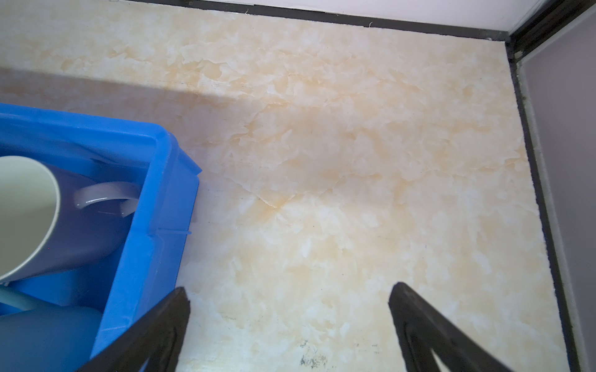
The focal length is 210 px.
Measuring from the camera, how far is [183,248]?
231 millimetres

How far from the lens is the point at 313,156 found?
0.262 metres

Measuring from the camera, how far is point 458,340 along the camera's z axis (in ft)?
0.203

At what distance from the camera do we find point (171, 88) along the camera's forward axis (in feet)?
0.929

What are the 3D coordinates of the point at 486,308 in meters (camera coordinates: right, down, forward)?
(0.209, 0.131, 0.222)

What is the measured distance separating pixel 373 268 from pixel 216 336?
17.6 cm

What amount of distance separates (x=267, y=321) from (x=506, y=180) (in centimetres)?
32.4

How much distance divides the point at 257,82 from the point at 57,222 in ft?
0.786

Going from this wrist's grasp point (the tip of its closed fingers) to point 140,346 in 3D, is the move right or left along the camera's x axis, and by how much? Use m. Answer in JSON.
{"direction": "left", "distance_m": 0.046}

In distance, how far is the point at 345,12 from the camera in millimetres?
345

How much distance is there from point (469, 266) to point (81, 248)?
0.389 meters

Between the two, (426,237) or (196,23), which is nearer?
(426,237)

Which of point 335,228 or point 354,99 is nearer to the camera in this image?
point 335,228

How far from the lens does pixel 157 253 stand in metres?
0.145

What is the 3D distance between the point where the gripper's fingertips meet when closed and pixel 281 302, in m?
0.145

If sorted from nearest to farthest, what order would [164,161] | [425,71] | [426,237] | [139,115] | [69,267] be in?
[164,161], [69,267], [426,237], [139,115], [425,71]

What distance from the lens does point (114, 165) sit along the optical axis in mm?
250

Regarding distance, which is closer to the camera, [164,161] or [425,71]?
[164,161]

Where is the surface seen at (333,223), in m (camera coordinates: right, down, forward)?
(0.050, 0.050, 0.241)

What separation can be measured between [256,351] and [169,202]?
161 mm

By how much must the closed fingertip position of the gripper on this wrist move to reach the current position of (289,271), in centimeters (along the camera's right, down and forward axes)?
(0.1, 4.6, 13.3)

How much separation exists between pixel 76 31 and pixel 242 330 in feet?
1.459

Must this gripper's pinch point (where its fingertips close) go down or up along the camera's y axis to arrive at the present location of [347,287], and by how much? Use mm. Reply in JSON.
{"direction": "down", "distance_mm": 61}

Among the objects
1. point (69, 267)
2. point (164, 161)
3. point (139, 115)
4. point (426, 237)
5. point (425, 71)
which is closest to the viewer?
point (164, 161)

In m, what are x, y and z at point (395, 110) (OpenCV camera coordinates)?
(0.143, -0.084, 0.281)

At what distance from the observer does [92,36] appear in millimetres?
303

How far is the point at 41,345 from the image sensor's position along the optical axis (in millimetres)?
150
